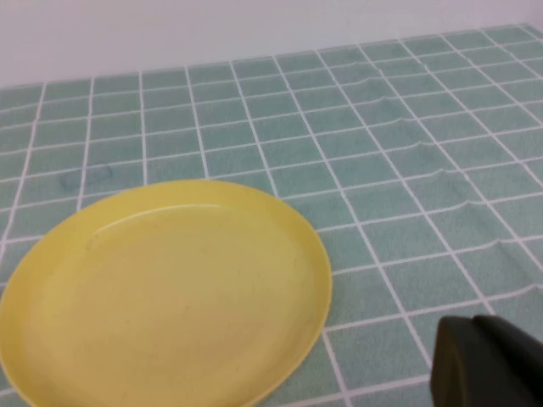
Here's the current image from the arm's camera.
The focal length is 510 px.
How far off is the surface at (188, 294) from whoever took this picture? Report lengths in centimetres. Just the number.
Answer:
33.4
Relative to the surface at (369, 281), how far back does the surface at (99, 123) sit? Report lengths in centimetres. Just the number.
Answer:
16.4
Could you estimate how far the surface at (302, 256) is from the camera? Report lengths in centimetres. Just the number.
Answer:
35.2
How far away from the viewer does the surface at (477, 204) sit? Report lengths in centimetres. Just the number.
Answer:
40.6
depth of the surface at (98, 116) relative to the surface at (75, 261), how much more
Report lengths in centimetres. Just the number.
Answer:
16.4
Next, the distance between the surface at (188, 294) and the surface at (302, 256). Report lengths in centimetres. Just the number.
Answer:
8.1
